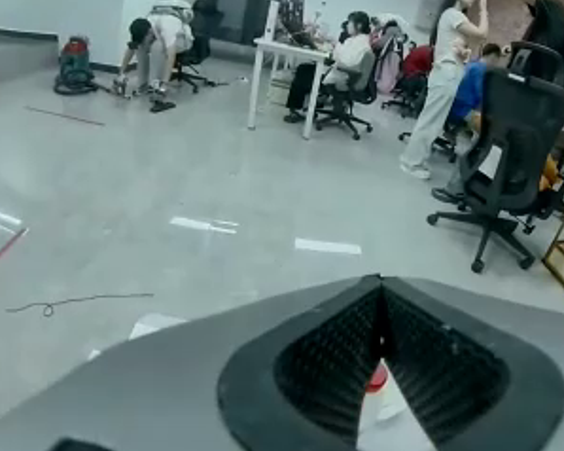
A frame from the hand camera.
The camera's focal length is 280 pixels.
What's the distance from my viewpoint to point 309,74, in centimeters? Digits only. 267
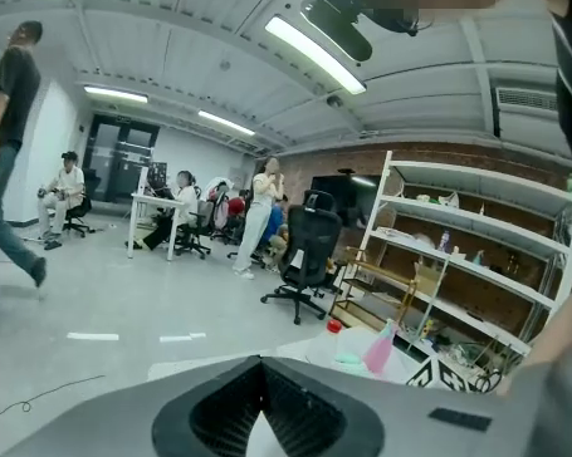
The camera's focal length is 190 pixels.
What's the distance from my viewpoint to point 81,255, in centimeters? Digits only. 136
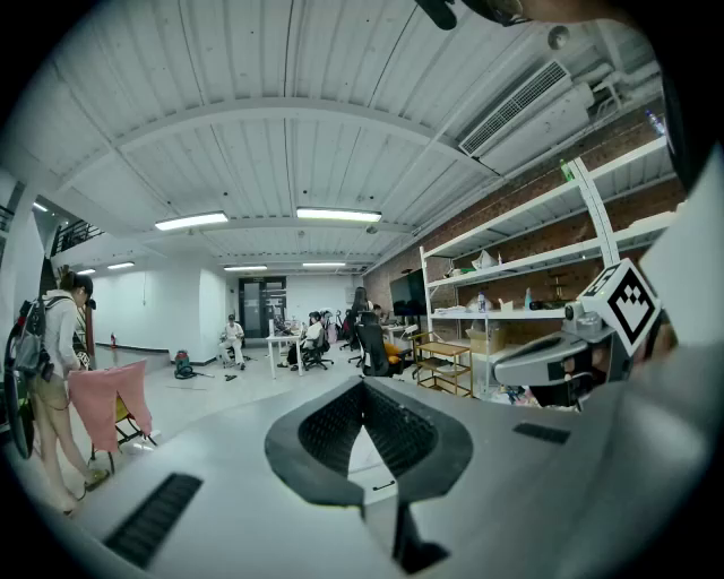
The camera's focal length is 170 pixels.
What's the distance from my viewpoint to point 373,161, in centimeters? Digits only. 173
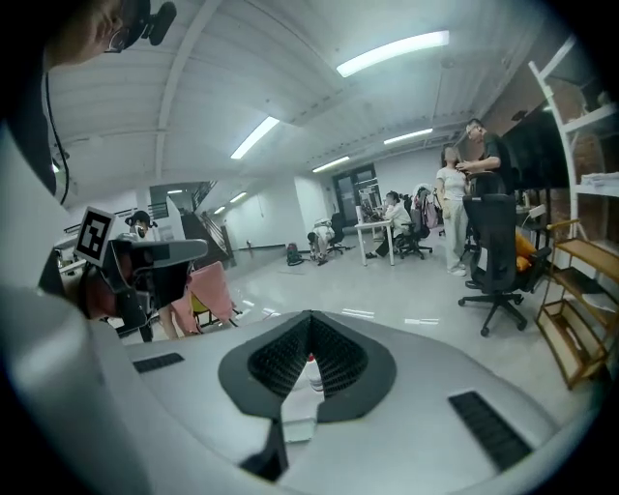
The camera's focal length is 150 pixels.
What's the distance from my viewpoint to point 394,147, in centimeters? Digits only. 364
